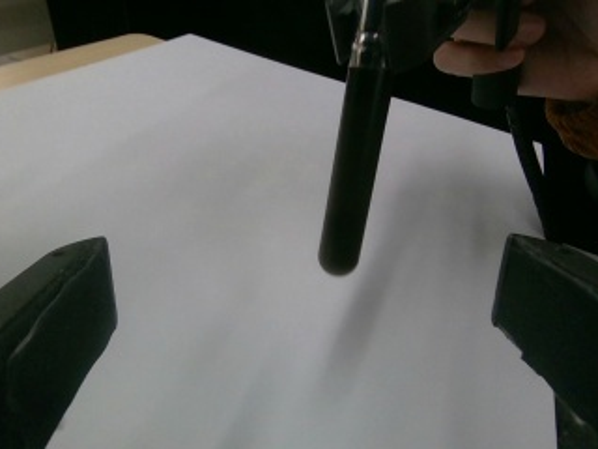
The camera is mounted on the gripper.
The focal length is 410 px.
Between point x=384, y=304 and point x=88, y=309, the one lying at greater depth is point x=384, y=304.
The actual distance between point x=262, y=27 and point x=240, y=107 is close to 70 centimeters.
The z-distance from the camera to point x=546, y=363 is 8 centimeters.
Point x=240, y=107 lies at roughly 43 centimeters from the camera.
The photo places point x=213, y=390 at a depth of 19 centimeters.
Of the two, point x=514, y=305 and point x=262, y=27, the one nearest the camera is point x=514, y=305.
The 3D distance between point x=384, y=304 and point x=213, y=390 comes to 12 centimeters.
